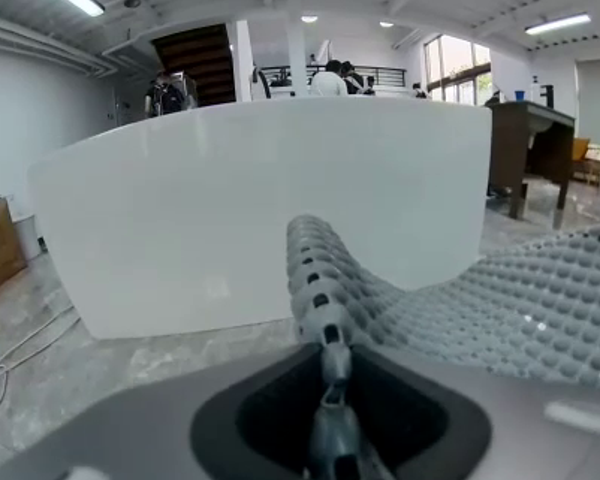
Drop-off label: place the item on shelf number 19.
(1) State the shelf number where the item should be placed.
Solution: The item should be placed on shelf number 19.
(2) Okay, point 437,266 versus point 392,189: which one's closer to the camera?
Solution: point 392,189
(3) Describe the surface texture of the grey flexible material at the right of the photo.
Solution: bumpy, with rows of raised dots
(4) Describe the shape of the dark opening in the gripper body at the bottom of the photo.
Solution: It is a rounded opening that is wider than it is tall.
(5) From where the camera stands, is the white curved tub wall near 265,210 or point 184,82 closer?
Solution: the white curved tub wall near 265,210
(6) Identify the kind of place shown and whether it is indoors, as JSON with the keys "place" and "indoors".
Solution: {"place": "large room with a high ceiling", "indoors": true}
